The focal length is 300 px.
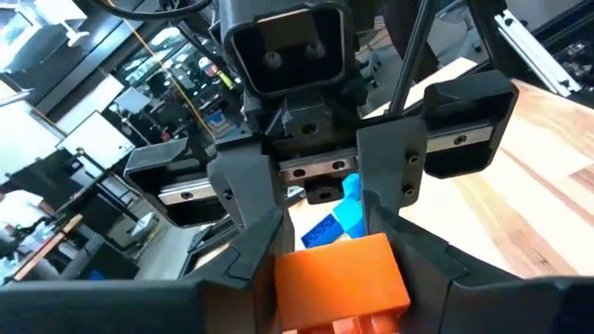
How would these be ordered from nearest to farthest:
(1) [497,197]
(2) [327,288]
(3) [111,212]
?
(2) [327,288] → (1) [497,197] → (3) [111,212]

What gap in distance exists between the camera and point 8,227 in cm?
307.0

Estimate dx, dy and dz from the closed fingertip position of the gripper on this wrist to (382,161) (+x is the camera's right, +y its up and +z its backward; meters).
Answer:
(0.025, 0.022, -0.019)

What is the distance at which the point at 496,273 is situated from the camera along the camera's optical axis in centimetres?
6.0

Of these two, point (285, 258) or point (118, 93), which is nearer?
point (285, 258)

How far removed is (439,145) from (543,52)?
0.388 metres

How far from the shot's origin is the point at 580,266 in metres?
0.247

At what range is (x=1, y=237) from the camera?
2996 mm

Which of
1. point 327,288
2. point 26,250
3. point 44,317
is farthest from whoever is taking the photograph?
point 26,250

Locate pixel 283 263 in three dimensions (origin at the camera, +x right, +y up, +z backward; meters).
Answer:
(-0.004, -0.025, -0.079)

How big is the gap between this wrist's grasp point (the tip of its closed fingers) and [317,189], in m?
0.065

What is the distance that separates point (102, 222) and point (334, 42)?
4636 mm

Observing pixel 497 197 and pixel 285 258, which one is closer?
pixel 285 258

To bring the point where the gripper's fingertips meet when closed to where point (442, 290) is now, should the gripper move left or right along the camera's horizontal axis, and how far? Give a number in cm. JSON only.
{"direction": "right", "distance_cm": 1.8}

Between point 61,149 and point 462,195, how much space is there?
4601 mm

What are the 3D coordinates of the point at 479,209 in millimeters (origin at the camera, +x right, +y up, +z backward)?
(206, -46, -343)

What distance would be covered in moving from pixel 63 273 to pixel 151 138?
1.984 meters

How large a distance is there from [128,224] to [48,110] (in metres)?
1.928

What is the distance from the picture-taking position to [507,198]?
1.087 feet

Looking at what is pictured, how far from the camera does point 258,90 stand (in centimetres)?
14.5

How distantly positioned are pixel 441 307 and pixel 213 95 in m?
4.382

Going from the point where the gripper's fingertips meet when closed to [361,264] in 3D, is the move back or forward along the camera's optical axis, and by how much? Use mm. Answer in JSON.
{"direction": "back", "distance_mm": 31}

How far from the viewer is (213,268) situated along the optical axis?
0.063 metres

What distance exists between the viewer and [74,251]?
10.394 ft

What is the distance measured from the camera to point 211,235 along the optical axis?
72.0cm

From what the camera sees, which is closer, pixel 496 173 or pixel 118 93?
pixel 496 173

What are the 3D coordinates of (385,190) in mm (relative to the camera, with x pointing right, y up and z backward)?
(36, -9, -127)
